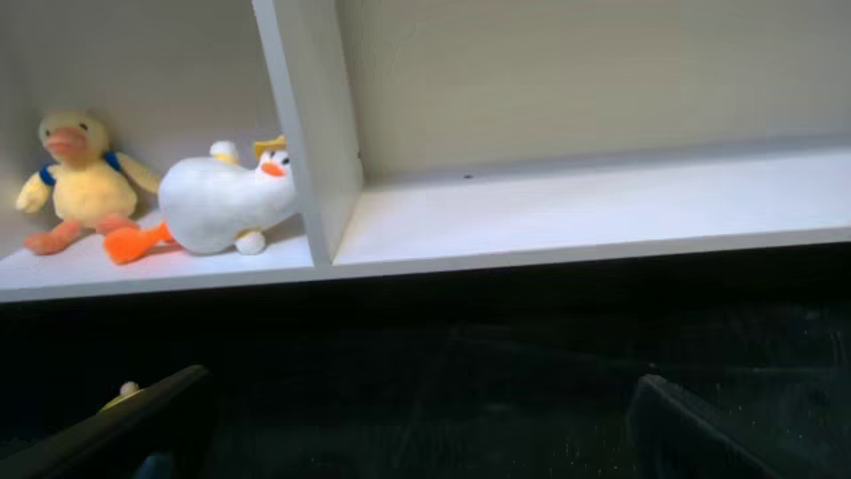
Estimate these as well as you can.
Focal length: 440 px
Question: fingertips to the yellow plush duck, forward component along the gripper's pointing direction only?
Answer: About 11.8 inches

Question: For the yellow plush duck, what's the left/right correction for the gripper?
Answer: 12.5 inches to the left

